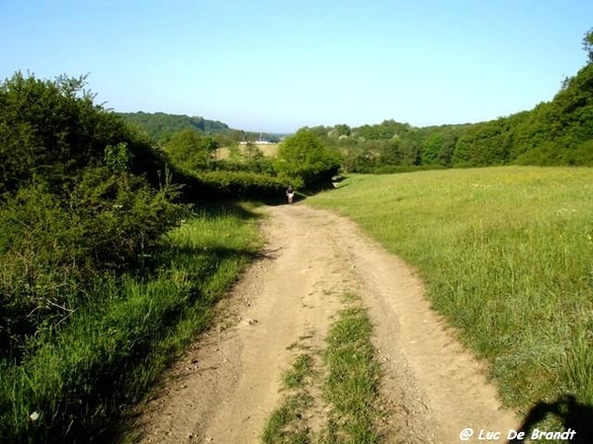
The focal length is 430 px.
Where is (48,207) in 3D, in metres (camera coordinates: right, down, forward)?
(-4.24, -0.25, 7.44)

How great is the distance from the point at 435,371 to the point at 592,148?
46.2 meters

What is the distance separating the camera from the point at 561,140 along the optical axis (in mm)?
56344

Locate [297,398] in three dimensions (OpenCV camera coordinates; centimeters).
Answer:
(2, 181, 445)

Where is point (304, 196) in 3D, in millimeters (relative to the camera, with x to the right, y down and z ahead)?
(972, -2917, 50312)

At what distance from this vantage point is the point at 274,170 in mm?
67562

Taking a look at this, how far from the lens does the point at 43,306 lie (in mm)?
5445

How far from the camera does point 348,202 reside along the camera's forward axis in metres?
25.8

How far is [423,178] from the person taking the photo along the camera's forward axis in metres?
44.2

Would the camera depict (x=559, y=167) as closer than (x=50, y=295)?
No

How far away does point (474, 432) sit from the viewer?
12.7ft

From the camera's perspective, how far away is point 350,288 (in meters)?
8.15

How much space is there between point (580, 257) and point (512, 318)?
2369 millimetres

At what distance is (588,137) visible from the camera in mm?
53094

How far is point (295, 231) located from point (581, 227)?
8906 mm

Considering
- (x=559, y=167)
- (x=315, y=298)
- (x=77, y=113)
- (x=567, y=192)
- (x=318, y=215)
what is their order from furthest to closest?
(x=559, y=167) > (x=318, y=215) > (x=567, y=192) > (x=77, y=113) > (x=315, y=298)

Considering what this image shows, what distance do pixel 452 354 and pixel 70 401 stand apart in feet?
13.7

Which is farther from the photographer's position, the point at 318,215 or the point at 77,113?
the point at 318,215

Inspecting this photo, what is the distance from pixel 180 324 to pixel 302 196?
43.7 meters

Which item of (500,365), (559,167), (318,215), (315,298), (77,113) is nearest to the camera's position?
(500,365)

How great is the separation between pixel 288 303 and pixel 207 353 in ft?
7.34

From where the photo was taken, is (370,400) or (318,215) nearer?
(370,400)

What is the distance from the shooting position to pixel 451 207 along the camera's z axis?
17359 millimetres
